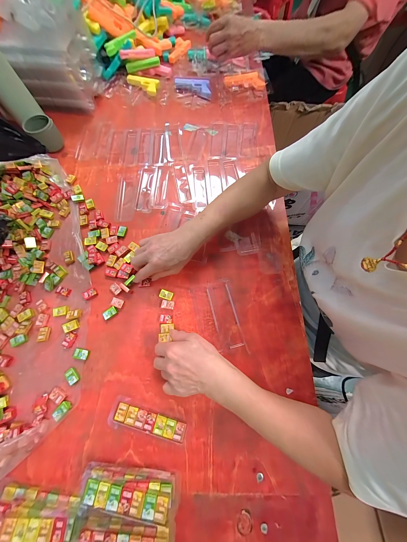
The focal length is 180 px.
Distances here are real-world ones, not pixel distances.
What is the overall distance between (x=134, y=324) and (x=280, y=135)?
97.8 cm

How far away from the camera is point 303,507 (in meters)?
0.271

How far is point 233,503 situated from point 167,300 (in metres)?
0.332

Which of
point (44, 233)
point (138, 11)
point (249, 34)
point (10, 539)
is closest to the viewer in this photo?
point (10, 539)

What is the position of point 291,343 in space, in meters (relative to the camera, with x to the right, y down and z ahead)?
(0.168, 0.139, 0.345)

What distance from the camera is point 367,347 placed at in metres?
0.241

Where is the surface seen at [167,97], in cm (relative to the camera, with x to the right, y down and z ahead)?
(-10.9, -53.0, 55.3)

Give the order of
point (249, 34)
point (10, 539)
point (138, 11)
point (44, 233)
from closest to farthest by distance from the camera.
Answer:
point (10, 539) < point (44, 233) < point (249, 34) < point (138, 11)

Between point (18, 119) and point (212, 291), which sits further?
point (18, 119)

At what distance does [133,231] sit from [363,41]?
1032mm

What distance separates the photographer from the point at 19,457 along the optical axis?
0.292m

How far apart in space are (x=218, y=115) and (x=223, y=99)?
0.038 m

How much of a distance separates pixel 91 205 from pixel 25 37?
1.413 ft

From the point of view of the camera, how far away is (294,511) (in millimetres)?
270

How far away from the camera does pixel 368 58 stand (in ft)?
2.261

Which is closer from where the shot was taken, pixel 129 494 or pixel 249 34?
pixel 129 494

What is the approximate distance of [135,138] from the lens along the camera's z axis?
0.510 metres

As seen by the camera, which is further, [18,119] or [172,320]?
[18,119]

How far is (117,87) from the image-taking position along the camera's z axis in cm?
57.0

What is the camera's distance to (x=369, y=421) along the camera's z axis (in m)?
0.208

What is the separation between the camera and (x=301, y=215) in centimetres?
80.7

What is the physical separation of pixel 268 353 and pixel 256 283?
0.447ft

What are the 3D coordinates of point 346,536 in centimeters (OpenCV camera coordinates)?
(46.1, 85.7, 58.4)
